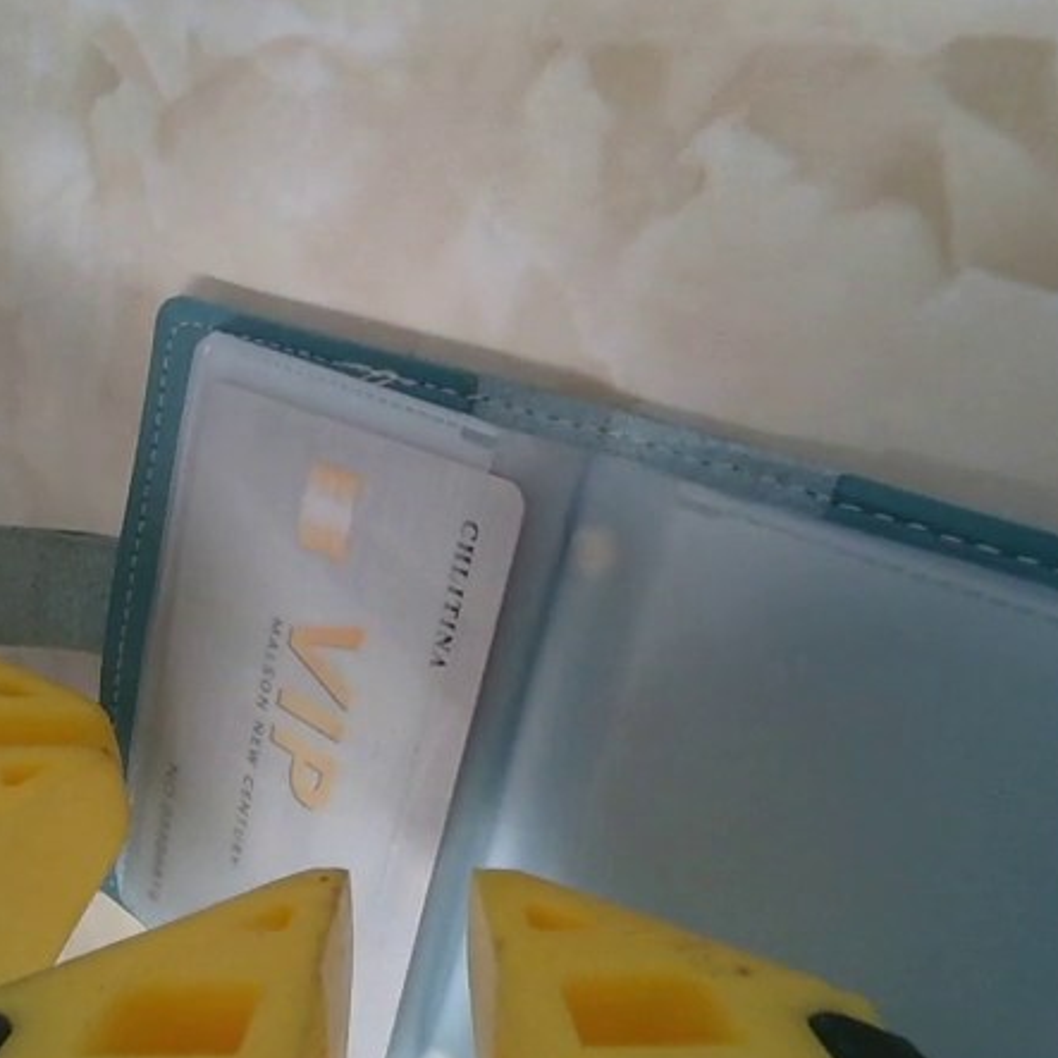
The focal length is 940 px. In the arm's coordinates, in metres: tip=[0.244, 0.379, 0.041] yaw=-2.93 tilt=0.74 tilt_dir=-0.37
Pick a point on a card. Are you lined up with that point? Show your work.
Card: at (337, 669)
Spot straight below the gripper: (512, 856)
Error right in the picture ≈ -0.024 m
Error up in the picture ≈ 0.020 m
Picture right, in the arm's axes = (cos(yaw), sin(yaw)) = (cos(-2.93), sin(-2.93)) = (-0.978, -0.210)
Picture up, in the arm's axes = (-sin(yaw), cos(yaw)) = (0.210, -0.978)
Move = error right * picture right + error up * picture up = -0.024 * (-0.978, -0.210) + 0.020 * (0.210, -0.978) = (0.028, -0.015) m
New position = tip + move = (0.244, 0.379) + (0.028, -0.015) = (0.272, 0.364) m
Distance to move = sqrt(0.028^2 + (-0.015)^2) = 0.032 m
Lined up (within 0.02 m)? 0.032 >= 0.02, so no
